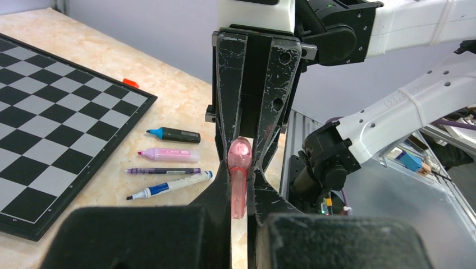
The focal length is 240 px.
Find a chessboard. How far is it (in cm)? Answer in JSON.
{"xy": [72, 111], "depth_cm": 38.7}
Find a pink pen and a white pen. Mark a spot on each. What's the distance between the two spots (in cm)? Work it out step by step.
Pink pen: pixel (158, 154), depth ≈ 40.3 cm
White pen: pixel (179, 183), depth ≈ 37.7 cm
Gap in the image plane ≈ 6.1 cm
Depth gap = 40.3 - 37.7 = 2.6 cm
Distance = √(gap in the image plane² + depth gap²) = √(6.1² + 2.6²) = 6.6 cm
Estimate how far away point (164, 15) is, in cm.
65.1
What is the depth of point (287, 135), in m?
0.62
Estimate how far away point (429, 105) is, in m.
0.33
